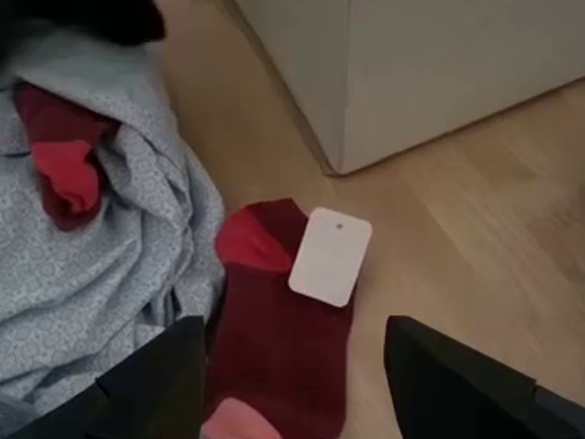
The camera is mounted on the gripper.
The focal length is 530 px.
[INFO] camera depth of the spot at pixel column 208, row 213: 31.1 centimeters
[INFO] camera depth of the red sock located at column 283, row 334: 27.4 centimeters
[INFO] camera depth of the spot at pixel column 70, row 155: 25.5 centimeters
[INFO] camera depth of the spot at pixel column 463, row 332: 29.7 centimeters
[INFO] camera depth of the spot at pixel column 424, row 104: 32.3 centimeters
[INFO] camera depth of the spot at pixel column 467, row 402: 7.4 centimeters
